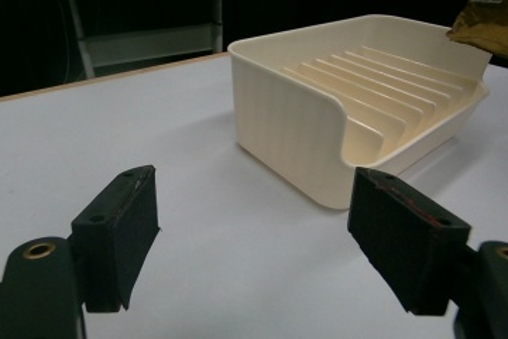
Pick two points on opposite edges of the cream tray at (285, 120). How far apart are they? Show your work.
True span: about 24.5 cm
Edge pixels: (236, 135), (485, 86)
Span in pixels = sqrt((485 - 236)^2 + (135 - 86)^2) = 254 px
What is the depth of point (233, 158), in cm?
28.7
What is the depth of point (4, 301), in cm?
5.0
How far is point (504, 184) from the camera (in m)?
0.266
